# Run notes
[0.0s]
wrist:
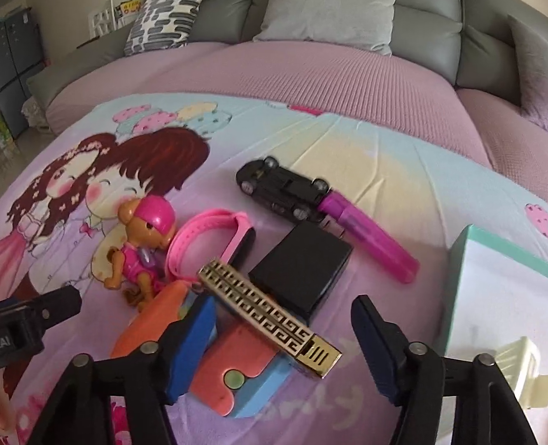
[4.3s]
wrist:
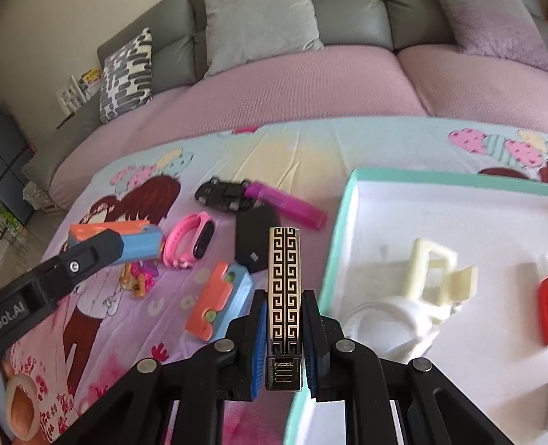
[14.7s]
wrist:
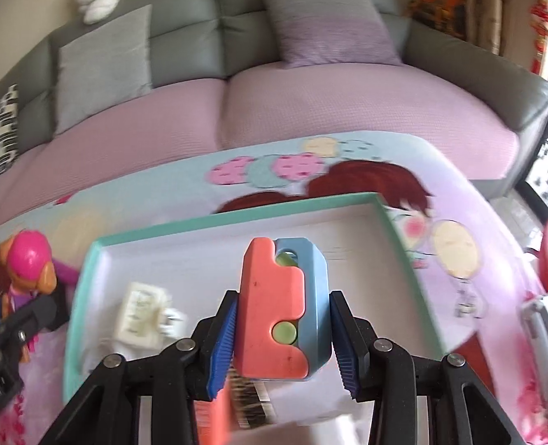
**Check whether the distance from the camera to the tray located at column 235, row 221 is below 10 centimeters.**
No.

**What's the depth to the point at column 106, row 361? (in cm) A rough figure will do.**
~6 centimeters.

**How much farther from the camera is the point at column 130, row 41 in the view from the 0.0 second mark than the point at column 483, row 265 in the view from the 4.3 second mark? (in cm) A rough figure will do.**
63 centimeters.

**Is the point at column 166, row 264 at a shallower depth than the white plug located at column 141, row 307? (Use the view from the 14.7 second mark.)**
No.

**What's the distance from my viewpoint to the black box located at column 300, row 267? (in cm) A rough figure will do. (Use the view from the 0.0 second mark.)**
~14 centimeters.

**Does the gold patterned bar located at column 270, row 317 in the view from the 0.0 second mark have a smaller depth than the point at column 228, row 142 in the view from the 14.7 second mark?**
Yes.

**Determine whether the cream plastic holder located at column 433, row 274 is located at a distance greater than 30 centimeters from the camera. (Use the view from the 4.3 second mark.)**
No.

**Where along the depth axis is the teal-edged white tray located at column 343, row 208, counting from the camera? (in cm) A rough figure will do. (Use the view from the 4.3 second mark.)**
~19 centimeters.

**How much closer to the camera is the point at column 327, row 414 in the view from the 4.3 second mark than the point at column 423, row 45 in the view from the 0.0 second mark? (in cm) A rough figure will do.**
41 centimeters.

